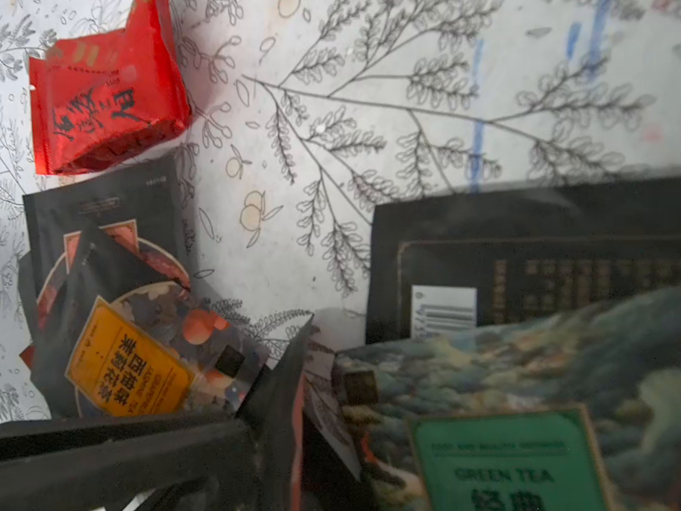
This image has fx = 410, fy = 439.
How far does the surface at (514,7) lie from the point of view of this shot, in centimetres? Its depth is about 12.0cm.
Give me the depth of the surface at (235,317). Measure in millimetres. I'd say 149mm.
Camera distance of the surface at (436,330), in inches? Close to 4.6in.
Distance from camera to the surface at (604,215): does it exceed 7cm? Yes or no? yes
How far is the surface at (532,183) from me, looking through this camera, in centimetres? 11.5cm, roughly.
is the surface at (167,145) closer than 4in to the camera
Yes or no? no
